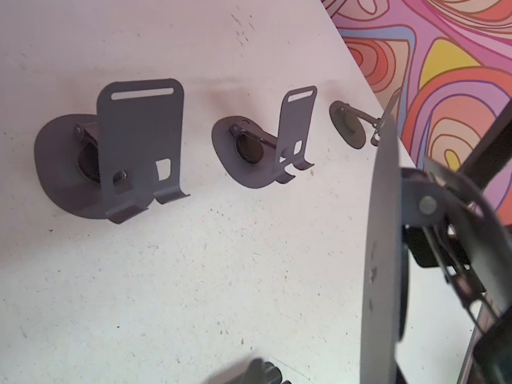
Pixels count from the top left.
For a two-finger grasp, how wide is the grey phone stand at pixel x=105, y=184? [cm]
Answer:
It's about 10 cm across.
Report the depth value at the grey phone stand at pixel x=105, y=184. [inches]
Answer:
About 9 in.
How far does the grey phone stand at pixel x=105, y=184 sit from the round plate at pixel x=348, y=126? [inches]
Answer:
It comes to 16 in.
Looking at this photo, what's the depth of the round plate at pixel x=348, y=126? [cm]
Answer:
It's roughly 56 cm from the lens.
